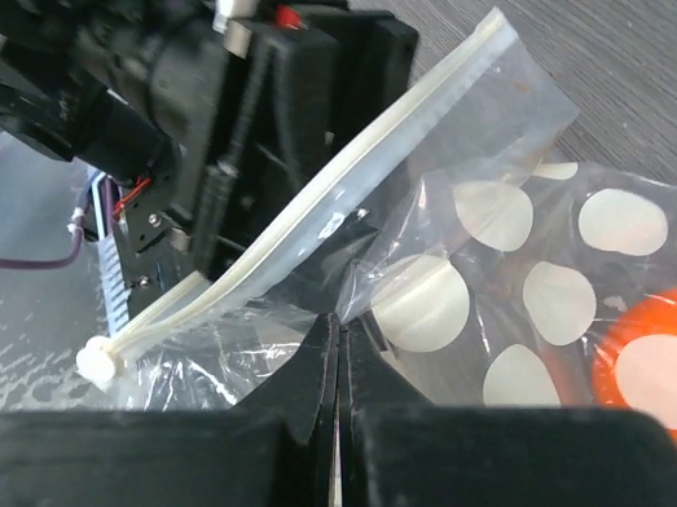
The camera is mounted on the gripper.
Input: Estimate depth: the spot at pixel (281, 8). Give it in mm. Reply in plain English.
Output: Relative to the camera, the spot at pixel (281, 8) sits at a depth of 158 millimetres.
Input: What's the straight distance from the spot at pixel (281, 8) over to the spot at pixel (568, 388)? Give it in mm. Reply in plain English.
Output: The distance separating the spot at pixel (281, 8) and the spot at pixel (568, 388) is roughly 161 millimetres.
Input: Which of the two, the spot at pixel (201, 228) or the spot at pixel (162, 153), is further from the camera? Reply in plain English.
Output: Of the spot at pixel (201, 228) and the spot at pixel (162, 153), the one farther from the camera is the spot at pixel (162, 153).
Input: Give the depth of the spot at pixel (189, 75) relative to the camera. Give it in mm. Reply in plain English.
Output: The depth of the spot at pixel (189, 75) is 184 millimetres.
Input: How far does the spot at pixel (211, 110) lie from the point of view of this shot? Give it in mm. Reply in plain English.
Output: The z-distance from the camera to the spot at pixel (211, 110) is 166 millimetres.
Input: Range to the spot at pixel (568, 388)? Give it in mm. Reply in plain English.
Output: The depth of the spot at pixel (568, 388) is 178 millimetres.
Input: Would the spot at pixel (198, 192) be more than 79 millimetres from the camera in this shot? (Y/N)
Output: Y.
